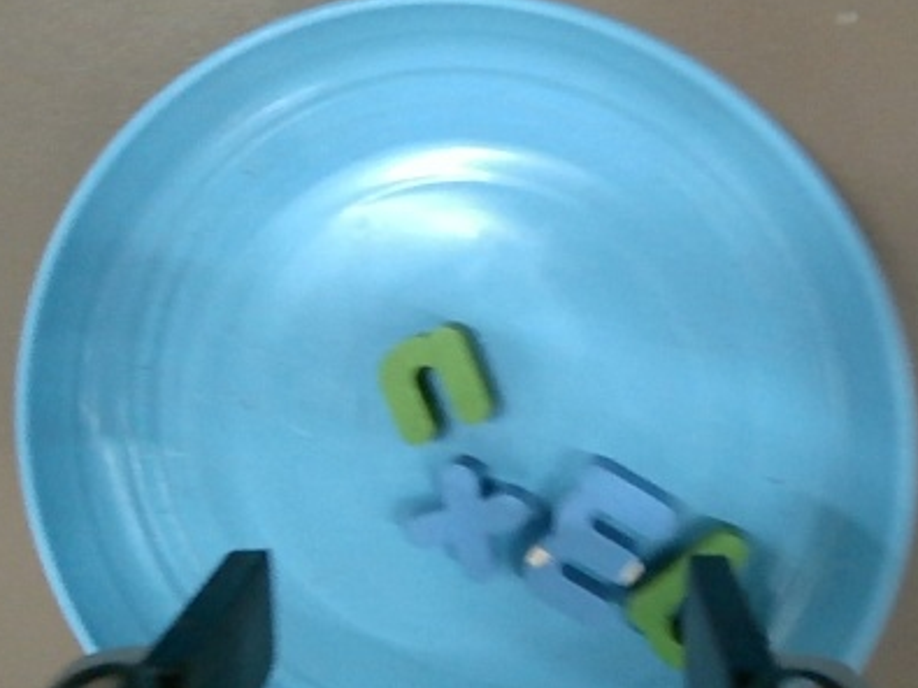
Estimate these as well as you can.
**Keeping the yellow-green n-shaped letter at (440, 377) where it is, which way must the blue plate at (203, 226) be moved to reach it, right or left?**
right

**Is the yellow-green n-shaped letter at (440, 377) down or up from the pale blue x-shaped letter at (472, 517), going by the image?**
up

**Is the width of the yellow-green n-shaped letter at (440, 377) larger than 6 cm? True or false?**
false

